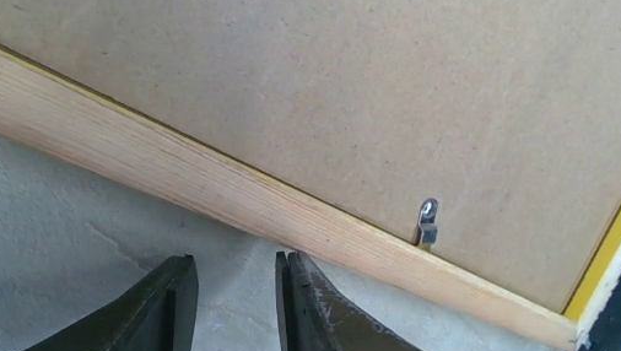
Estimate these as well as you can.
Give me the difference in range between the metal clip @ (430, 221) and point (335, 118), the first being farther. Tell me briefly.
=> My estimate is 0.034 m.
how far the metal clip @ (430, 221) from point (335, 118)
Tell me briefly.
=> My estimate is 0.058 m.
Estimate how far point (506, 44) lies from point (324, 161) in the physical scene. Tell me briefly.
=> Somewhere around 0.078 m.
Need to know the nearer one: point (592, 280) or point (324, 161). Tell me briefly.
=> Point (324, 161) is the nearer one.
